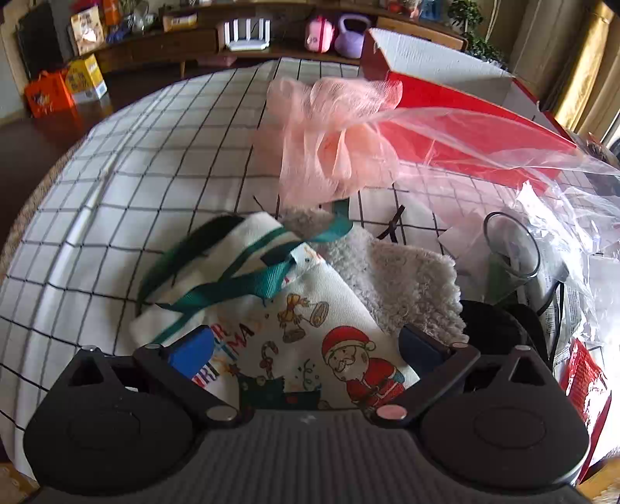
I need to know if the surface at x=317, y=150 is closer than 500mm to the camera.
Yes
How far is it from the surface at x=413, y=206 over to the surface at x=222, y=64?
Estimated: 1812mm.
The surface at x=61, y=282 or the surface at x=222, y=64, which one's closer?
The surface at x=61, y=282, by the look of it.
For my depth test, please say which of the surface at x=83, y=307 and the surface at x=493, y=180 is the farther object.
Looks like the surface at x=493, y=180.
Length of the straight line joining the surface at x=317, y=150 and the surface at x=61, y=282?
That's roughly 258mm.
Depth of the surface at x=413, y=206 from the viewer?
273mm, roughly.
